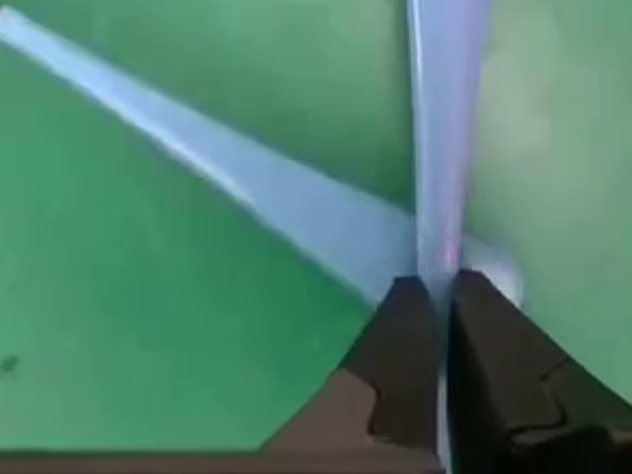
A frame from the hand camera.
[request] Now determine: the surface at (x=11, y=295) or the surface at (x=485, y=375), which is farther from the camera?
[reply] The surface at (x=11, y=295), I'd say.
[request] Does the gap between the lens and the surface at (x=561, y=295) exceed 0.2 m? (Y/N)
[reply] N
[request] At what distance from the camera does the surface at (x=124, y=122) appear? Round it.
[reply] Close to 0.13 m.
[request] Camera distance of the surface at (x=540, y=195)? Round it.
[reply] Maybe 0.12 m.
